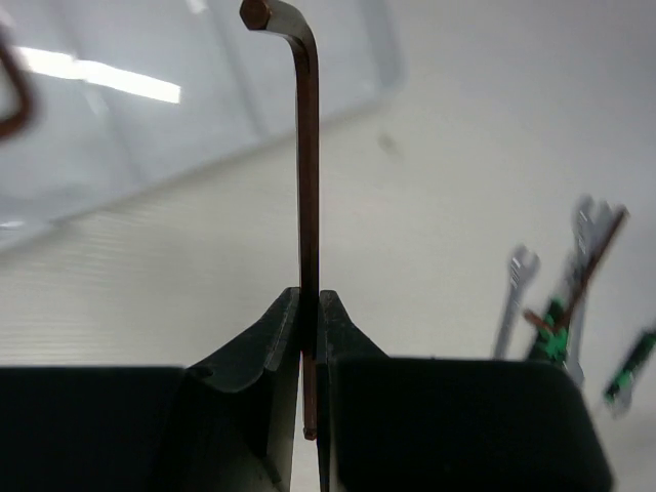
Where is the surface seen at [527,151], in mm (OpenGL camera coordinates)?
(181, 90, -353)

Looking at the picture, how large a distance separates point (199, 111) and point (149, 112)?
0.03 m

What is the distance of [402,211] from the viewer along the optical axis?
31.6 cm

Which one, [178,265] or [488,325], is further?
[488,325]

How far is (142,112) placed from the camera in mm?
233

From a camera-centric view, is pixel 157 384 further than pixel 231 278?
No

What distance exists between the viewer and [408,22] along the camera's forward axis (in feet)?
0.95

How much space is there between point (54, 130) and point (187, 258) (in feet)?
0.34

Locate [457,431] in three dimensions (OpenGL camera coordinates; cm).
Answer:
(1.0, -1.4, -3.0)

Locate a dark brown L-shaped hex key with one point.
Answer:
(309, 154)

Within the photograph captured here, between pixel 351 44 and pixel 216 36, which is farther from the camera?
pixel 351 44

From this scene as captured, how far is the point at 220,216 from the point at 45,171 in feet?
0.33

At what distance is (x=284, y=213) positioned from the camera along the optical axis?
0.922 ft

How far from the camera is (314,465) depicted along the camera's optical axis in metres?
0.33

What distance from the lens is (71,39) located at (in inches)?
8.43

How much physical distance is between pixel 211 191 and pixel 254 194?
0.03 m

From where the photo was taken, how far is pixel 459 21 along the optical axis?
0.30 meters

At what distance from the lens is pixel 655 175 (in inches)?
16.72
